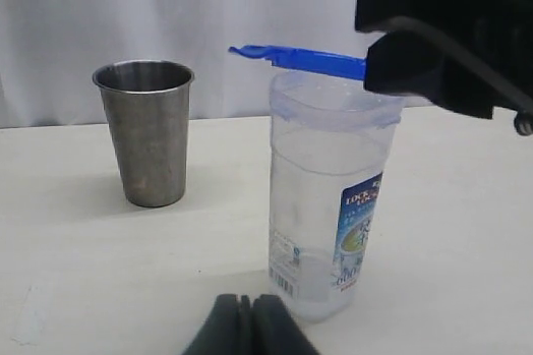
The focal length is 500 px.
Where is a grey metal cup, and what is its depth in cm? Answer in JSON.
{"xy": [143, 94], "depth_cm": 41.5}
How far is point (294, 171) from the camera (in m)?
0.298
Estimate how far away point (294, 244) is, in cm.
33.2
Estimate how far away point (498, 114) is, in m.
0.722
